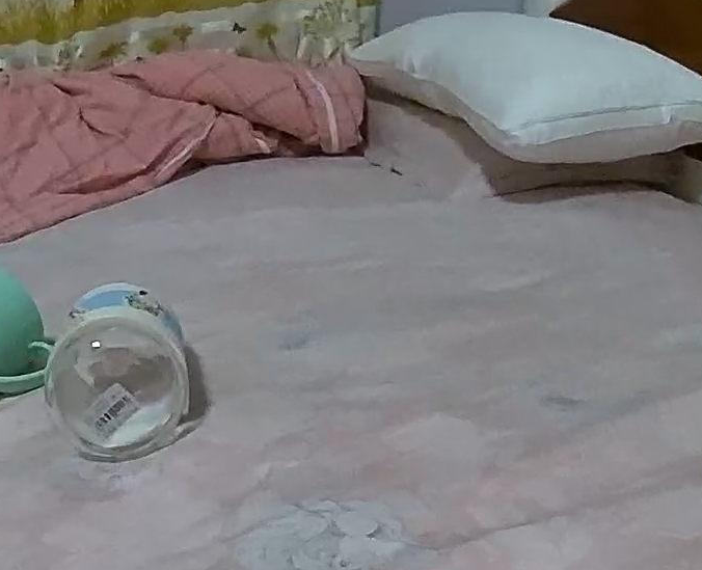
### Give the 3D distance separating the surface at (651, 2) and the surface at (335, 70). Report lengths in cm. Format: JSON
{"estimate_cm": 62}

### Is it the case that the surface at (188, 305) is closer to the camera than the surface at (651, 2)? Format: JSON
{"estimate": true}

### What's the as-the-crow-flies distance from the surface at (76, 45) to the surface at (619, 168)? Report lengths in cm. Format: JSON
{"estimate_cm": 105}

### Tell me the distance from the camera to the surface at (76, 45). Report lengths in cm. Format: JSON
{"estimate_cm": 120}

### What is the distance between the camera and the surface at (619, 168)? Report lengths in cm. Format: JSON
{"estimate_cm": 94}

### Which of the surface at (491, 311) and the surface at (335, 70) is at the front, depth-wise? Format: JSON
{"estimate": "surface at (491, 311)"}

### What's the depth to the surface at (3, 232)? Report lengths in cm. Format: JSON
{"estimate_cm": 88}

